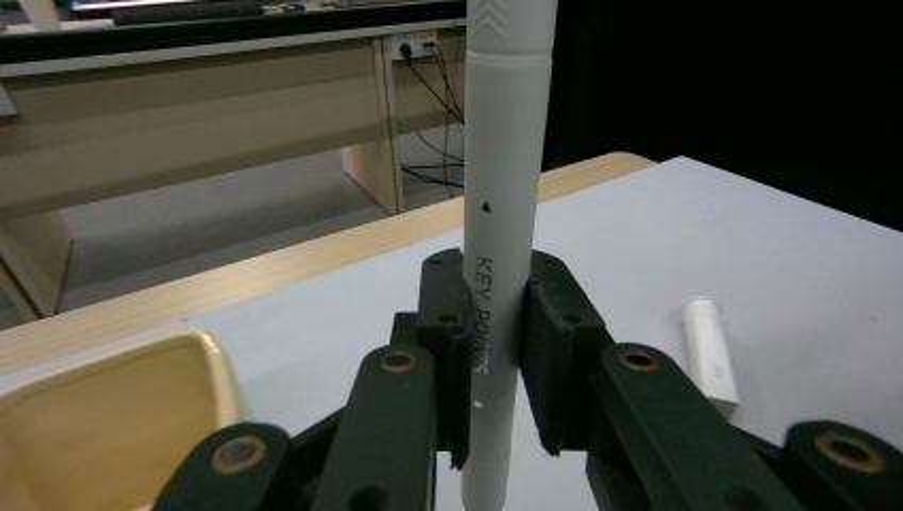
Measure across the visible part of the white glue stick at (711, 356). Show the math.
Real span: about 2.3 cm
Edge pixels: (691, 361), (727, 353)
Span in pixels = sqrt((727 - 691)^2 + (361 - 353)^2) = 37 px
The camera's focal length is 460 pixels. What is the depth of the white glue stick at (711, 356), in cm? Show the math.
Distance from the camera = focal length * real span / span in pixels = 460 * 2.3 / 37 = 28.6 cm
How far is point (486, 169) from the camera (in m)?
0.080
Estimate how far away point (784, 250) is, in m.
0.423
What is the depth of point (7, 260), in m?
1.312
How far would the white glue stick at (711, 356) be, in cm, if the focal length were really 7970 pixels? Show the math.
Distance from the camera = focal length * real span / span in pixels = 7970 * 2.3 / 37 = 495.4 cm
